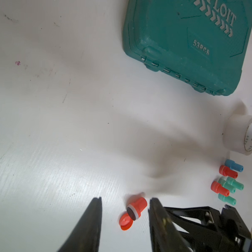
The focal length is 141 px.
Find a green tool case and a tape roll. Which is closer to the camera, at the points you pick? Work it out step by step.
Green tool case: at (186, 43), depth: about 19.7 cm
Tape roll: at (242, 135), depth: about 34.3 cm
Comparison: 19.7 < 34.3
Answer: green tool case
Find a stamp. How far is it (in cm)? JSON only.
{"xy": [137, 206], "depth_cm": 25.7}
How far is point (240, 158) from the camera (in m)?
0.452
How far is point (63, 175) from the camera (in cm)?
19.8
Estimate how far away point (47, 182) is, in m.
0.190
